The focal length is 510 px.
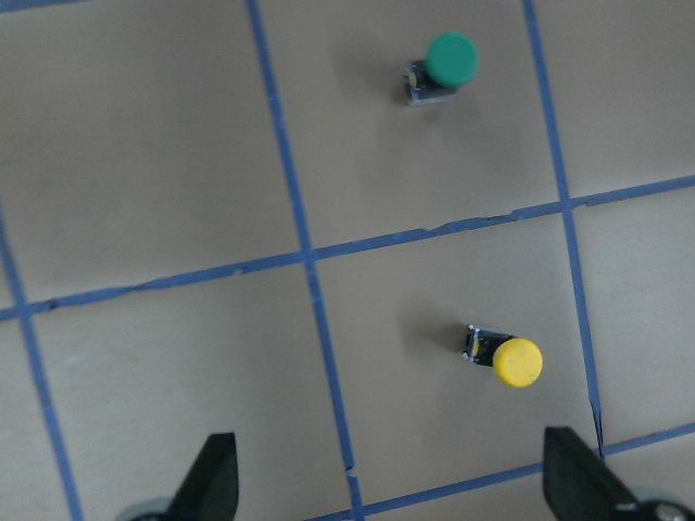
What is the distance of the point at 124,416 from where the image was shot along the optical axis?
0.429 meters

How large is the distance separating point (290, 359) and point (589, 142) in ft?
1.088

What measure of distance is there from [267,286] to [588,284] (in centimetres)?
29.3

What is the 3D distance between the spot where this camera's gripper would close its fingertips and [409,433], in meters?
0.318

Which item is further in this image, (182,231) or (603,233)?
(603,233)

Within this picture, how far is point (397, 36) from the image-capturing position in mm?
431

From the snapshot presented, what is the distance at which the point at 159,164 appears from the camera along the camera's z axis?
417 millimetres

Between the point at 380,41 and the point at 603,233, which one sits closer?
the point at 380,41

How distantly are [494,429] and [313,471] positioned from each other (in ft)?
0.559

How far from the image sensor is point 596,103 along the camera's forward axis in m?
0.455

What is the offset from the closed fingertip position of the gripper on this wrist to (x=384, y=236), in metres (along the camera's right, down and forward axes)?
(0.019, -0.079, 0.283)

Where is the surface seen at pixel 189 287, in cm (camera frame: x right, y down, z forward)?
(-13.6, 2.2, 42.7)

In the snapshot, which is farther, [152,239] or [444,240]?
[444,240]

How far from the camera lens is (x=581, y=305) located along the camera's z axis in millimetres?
467

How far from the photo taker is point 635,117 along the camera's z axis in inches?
18.13

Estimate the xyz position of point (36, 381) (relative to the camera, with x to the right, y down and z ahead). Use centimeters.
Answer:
(-26.0, 10.1, 41.8)

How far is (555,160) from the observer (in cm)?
45.5

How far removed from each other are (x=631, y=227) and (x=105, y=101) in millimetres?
473

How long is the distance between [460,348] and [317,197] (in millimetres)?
188

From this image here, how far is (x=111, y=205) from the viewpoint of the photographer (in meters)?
0.415

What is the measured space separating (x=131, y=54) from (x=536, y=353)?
39.5 cm

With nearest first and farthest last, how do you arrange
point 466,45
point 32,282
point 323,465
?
point 466,45
point 32,282
point 323,465

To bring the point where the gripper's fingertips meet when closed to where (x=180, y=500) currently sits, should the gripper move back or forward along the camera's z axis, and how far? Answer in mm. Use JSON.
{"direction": "back", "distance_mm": 49}

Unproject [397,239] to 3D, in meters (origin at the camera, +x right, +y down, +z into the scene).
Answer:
(0.042, -0.019, 0.445)

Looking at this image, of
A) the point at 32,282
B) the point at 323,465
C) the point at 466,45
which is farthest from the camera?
the point at 323,465

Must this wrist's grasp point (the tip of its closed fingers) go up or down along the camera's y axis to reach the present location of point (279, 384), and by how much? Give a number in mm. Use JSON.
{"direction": "down", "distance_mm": 51}

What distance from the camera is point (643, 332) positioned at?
47.7cm
